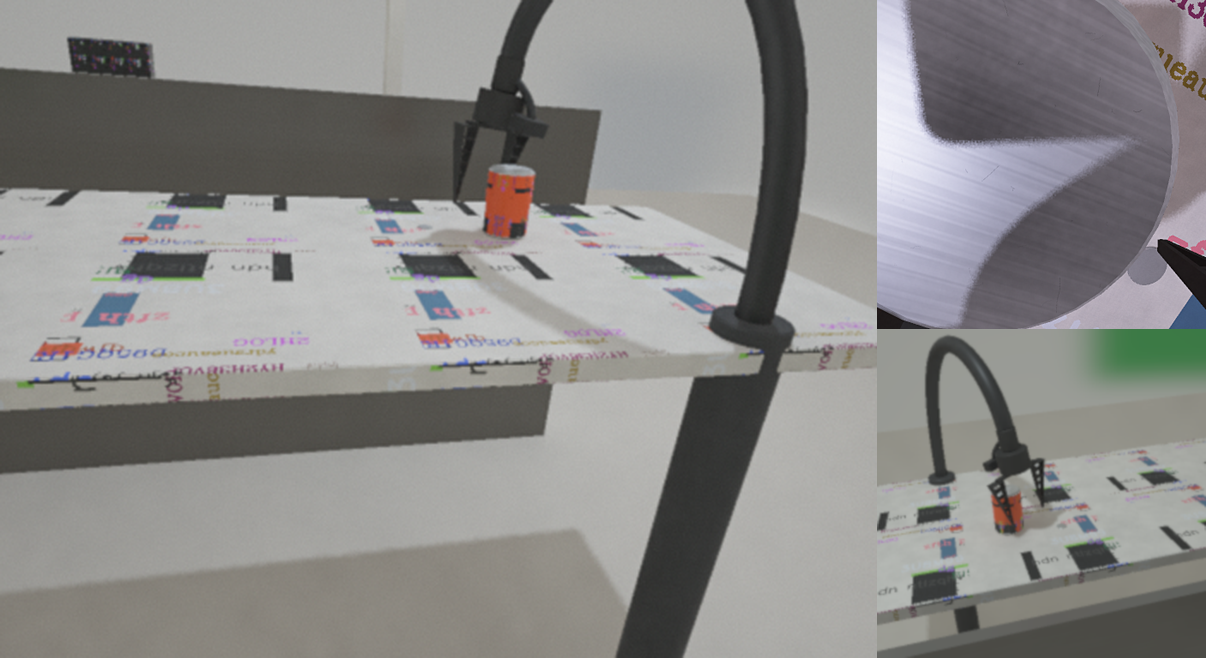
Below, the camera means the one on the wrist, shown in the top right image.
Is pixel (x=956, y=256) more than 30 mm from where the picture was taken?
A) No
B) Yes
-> B
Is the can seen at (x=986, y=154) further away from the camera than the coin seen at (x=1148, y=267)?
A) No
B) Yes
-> A
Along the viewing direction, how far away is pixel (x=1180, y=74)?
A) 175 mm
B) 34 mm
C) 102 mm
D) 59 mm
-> A
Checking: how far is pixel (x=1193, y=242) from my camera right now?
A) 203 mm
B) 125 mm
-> A
